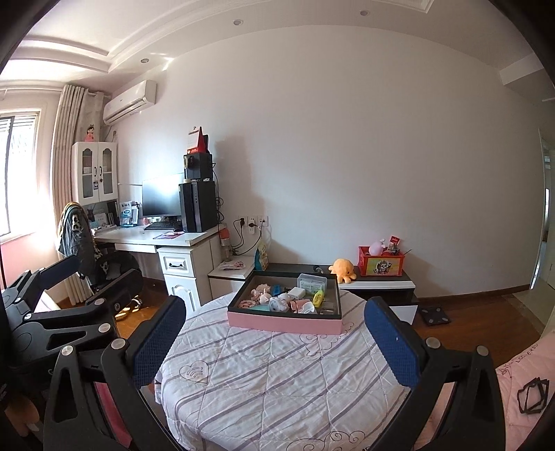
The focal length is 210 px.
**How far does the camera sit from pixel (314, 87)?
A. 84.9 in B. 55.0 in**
B

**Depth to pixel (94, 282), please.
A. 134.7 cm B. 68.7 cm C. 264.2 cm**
A

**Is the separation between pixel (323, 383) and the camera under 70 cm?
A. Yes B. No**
A

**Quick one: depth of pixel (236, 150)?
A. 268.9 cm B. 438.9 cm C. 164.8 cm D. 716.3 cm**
C

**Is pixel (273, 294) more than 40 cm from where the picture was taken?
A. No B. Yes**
B

